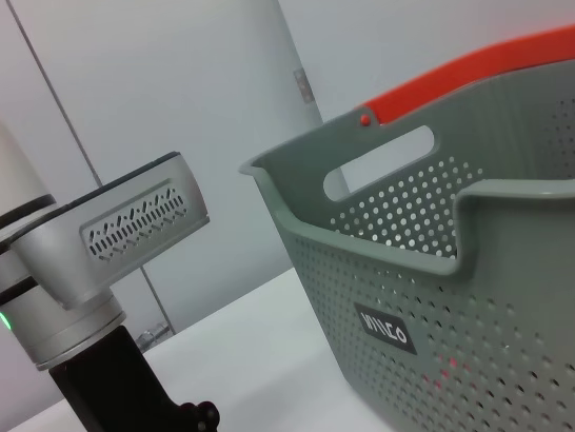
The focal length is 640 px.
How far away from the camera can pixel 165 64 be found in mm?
768

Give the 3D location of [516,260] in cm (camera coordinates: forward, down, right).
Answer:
(22.5, 1.6, 8.0)

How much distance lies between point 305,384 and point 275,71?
0.425 m

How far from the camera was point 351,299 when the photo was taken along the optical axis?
37.8cm

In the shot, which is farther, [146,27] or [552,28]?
[146,27]

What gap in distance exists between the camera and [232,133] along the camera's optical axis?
81.2 cm

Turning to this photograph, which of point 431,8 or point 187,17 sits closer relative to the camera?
point 431,8

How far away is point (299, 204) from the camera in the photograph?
508 millimetres

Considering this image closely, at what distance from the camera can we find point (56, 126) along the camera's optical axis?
737mm

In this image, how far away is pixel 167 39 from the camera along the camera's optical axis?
30.05 inches

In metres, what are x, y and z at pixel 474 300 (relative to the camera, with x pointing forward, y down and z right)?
(0.259, 0.034, 0.075)

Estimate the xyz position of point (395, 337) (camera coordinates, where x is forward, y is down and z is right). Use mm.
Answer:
(344, 66, 58)

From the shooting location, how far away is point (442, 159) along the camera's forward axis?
1.811 ft

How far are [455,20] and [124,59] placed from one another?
15.07 inches

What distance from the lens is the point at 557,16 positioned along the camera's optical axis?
19.31 inches

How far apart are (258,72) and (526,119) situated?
0.372 m

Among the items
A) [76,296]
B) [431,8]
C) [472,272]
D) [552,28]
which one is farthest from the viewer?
[431,8]

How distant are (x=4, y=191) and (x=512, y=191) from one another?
0.279 metres

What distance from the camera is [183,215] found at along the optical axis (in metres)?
0.381

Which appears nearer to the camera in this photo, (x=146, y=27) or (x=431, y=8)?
(x=431, y=8)

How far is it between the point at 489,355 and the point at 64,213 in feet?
0.732

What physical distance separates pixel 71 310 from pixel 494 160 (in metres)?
0.377

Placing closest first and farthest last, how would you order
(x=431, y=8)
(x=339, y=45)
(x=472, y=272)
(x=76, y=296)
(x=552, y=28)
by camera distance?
(x=472, y=272) < (x=76, y=296) < (x=552, y=28) < (x=431, y=8) < (x=339, y=45)
